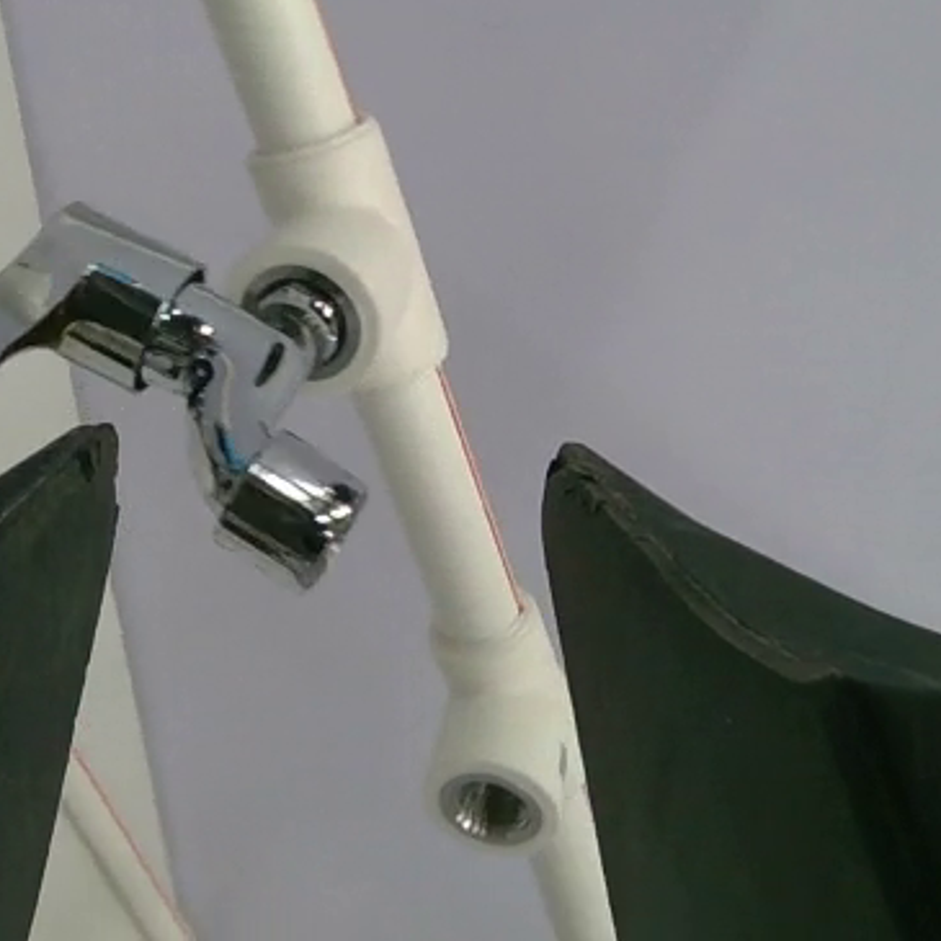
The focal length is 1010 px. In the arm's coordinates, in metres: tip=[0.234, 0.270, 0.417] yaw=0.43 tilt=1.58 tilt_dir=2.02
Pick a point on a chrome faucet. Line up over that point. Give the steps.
Chrome faucet: at (155, 382)
Going straight down, the gripper lands: left of the picture
Error right in the picture ≈ 0.005 m
Error up in the picture ≈ 0.026 m
Picture right, in the arm's axes = (cos(yaw), sin(yaw)) = (cos(0.43), sin(0.43)) = (0.909, 0.417)
Picture up, in the arm's axes = (-sin(yaw), cos(yaw)) = (-0.417, 0.909)
Move = error right × picture right + error up × picture up = 0.005 × (0.909, 0.417) + 0.026 × (-0.417, 0.909) = (-0.006, 0.026) m
Target = tip + move = (0.234, 0.270) + (-0.006, 0.026) = (0.228, 0.296) m
Length of the move = √((-0.006)² + 0.026²) = 0.027 m
Lined up before the move (within 0.02 m)? 0.027 ≥ 0.02, so no
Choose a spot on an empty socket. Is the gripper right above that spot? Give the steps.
Empty socket: at (493, 810)
Going straight down, the gripper lands: left of the picture
Error right in the picture ≈ 0.182 m
Error up in the picture ≈ -0.003 m
Picture right, in the arm's axes = (cos(yaw), sin(yaw)) = (cos(0.43), sin(0.43)) = (0.909, 0.417)
Picture up, in the arm's axes = (-sin(yaw), cos(yaw)) = (-0.417, 0.909)
Move = error right × picture right + error up × picture up = 0.182 × (0.909, 0.417) + (-0.003) × (-0.417, 0.909) = (0.167, 0.073) m
Target = tip + move = (0.234, 0.270) + (0.167, 0.073) = (0.401, 0.343) m
Length of the move = √(0.167² + 0.073²) = 0.182 m
Lined up (within 0.02 m)? 0.182 ≥ 0.02, so no
